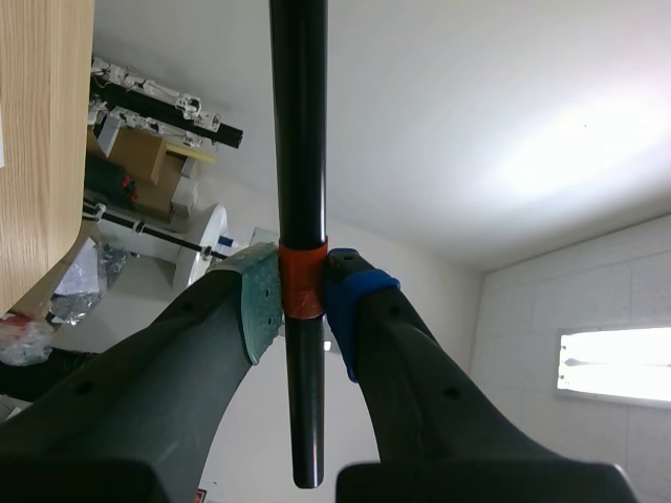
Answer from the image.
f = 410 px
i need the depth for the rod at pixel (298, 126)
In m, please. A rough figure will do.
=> Around 0.10 metres.
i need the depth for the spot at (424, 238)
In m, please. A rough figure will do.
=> Around 2.69 metres.
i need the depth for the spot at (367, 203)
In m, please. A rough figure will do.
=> Around 2.44 metres.
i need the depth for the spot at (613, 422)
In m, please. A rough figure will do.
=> Around 1.66 metres.
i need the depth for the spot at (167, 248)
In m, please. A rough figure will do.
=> Around 2.22 metres.
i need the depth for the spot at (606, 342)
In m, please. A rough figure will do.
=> Around 1.80 metres.
